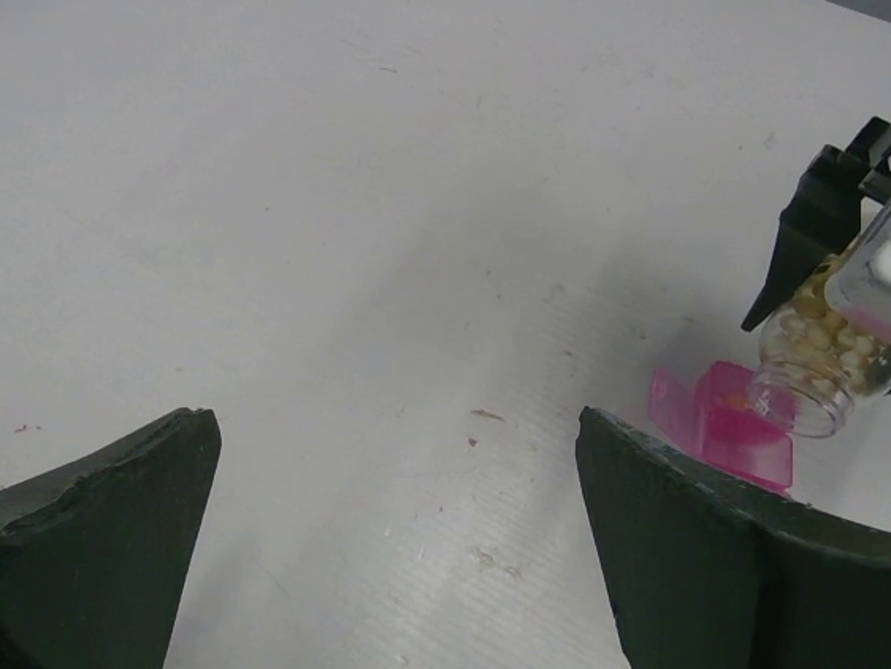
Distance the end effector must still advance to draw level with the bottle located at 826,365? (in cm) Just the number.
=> 7.1
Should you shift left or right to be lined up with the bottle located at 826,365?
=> right
